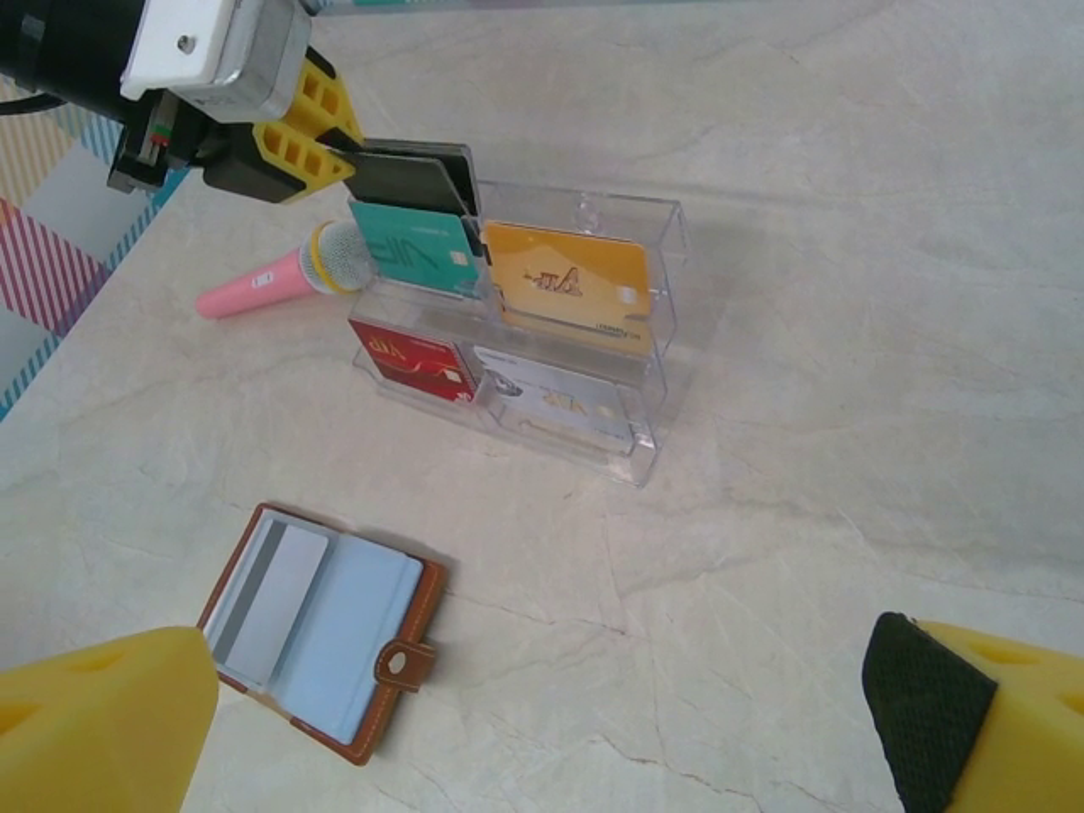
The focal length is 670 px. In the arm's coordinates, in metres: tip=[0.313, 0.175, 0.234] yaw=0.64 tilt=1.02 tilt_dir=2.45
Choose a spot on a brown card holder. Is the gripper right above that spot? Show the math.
Brown card holder: pixel (322, 627)
Going straight down, the gripper lands at: (742, 738)
Gap right in the image ≈ -0.215 m
Gap up in the image ≈ 0.061 m
Image right, in the arm's axes = (cos(yaw), sin(yaw)) = (cos(0.64), sin(0.64)) = (0.802, 0.597)
Image up, in the arm's axes = (-sin(yaw), cos(yaw)) = (-0.597, 0.802)
Move = gap right × image right + gap up × image up = -0.215 × (0.802, 0.597) + 0.061 × (-0.597, 0.802) = (-0.209, -0.079) m
New position = tip + move = (0.313, 0.175) + (-0.209, -0.079) = (0.104, 0.096) m
Length of the move = √((-0.209)² + (-0.079)²) = 0.223 m
Lined up (within 0.02 m)? 0.223 ≥ 0.02, so no
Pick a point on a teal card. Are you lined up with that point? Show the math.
Teal card: pixel (415, 254)
Going straight down, the gripper lands at: (742, 738)
Gap right in the image ≈ -0.136 m
Gap up in the image ≈ 0.250 m
Image right, in the arm's axes = (cos(yaw), sin(yaw)) = (cos(0.64), sin(0.64)) = (0.802, 0.597)
Image up, in the arm's axes = (-sin(yaw), cos(yaw)) = (-0.597, 0.802)
Move = gap right × image right + gap up × image up = -0.136 × (0.802, 0.597) + 0.250 × (-0.597, 0.802) = (-0.258, 0.119) m
New position = tip + move = (0.313, 0.175) + (-0.258, 0.119) = (0.055, 0.294) m
Length of the move = √((-0.258)² + 0.119²) = 0.284 m
Lined up (within 0.02 m)? 0.284 ≥ 0.02, so no
